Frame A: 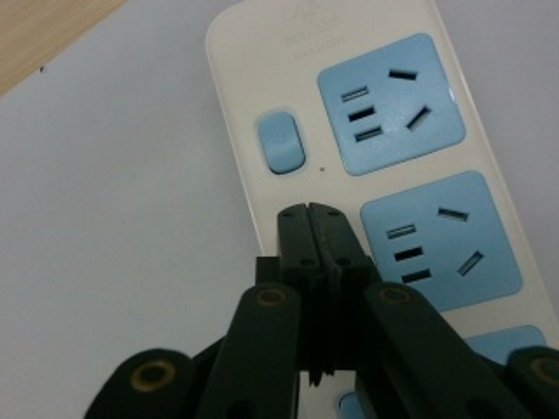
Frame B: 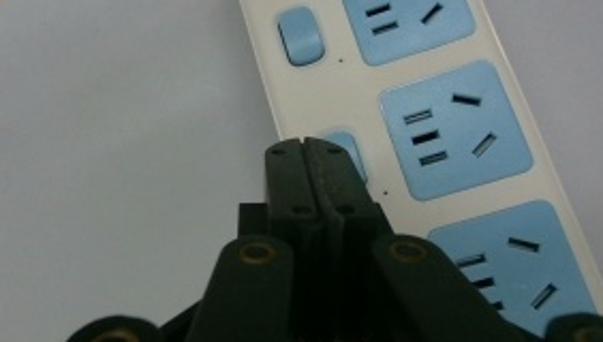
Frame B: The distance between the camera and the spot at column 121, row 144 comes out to 177 millimeters.
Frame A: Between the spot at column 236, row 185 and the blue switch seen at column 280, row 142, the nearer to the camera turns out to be the blue switch seen at column 280, row 142.
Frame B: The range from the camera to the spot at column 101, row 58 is 184 millimeters.
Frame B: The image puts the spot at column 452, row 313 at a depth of 61 millimeters.
